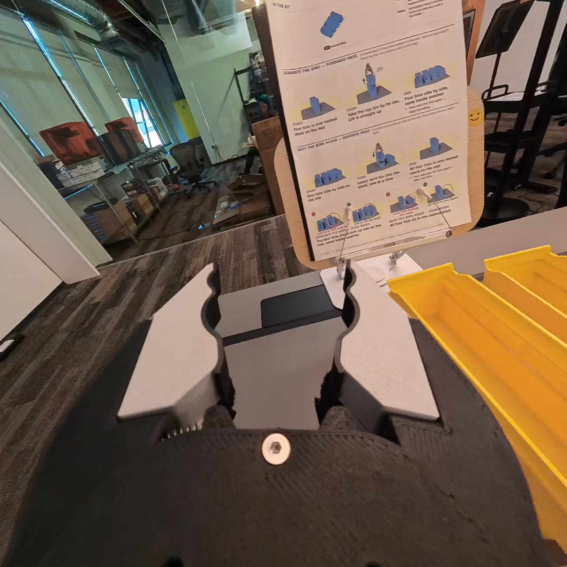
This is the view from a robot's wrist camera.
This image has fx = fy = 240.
How far off is the spot at pixel [174, 208] from whoever took this picture, in meters? Reply in plain English. -> Along the camera's viewing axis, the spot at pixel [174, 208] is 4.29 meters out.
How far off is the spot at pixel [210, 367] from whoever took this picture, in meters? Reply in plain English. -> Along the camera's viewing axis, the spot at pixel [210, 367] is 0.07 meters out.
How far off is the spot at pixel [87, 224] from whoever took this picture, in meters? Reply in plain English. -> Along the camera's viewing axis, the spot at pixel [87, 224] is 2.96 meters out.
How far off is the spot at pixel [15, 438] from whoever took this picture, in meters? Reply in plain English. -> Along the camera's viewing axis, the spot at pixel [15, 438] is 1.32 meters out.
